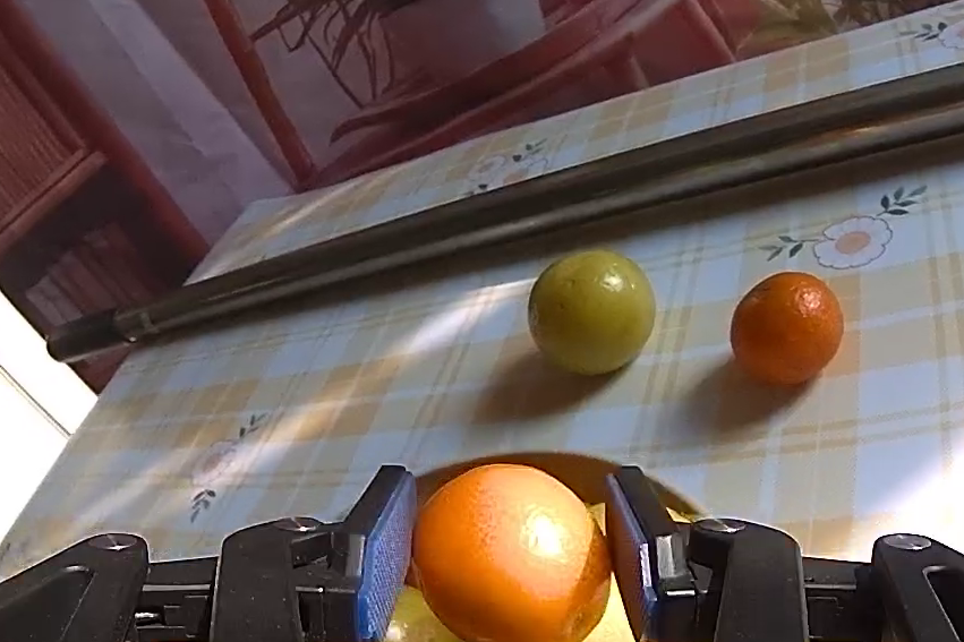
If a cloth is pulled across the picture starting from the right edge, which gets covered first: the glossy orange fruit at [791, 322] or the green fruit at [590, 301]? the glossy orange fruit
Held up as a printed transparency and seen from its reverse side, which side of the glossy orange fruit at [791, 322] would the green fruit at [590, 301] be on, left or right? right
